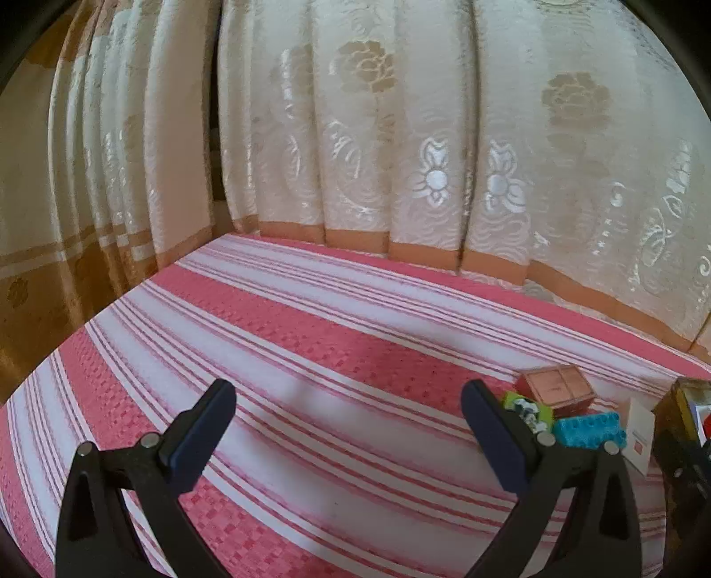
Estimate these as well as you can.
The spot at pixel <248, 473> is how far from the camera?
131 mm.
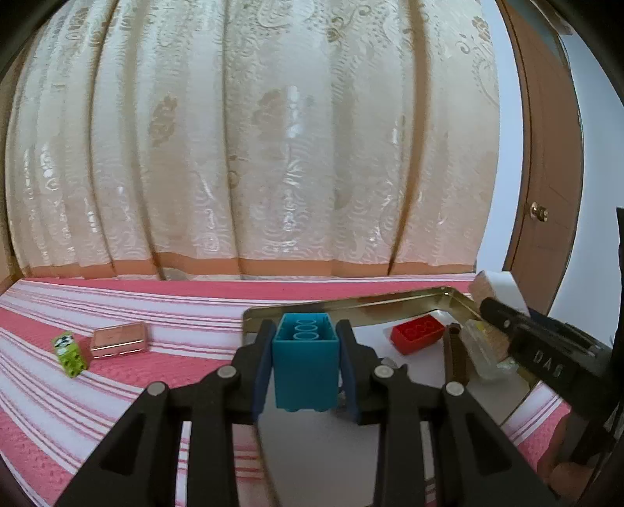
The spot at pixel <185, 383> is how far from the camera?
188 mm.
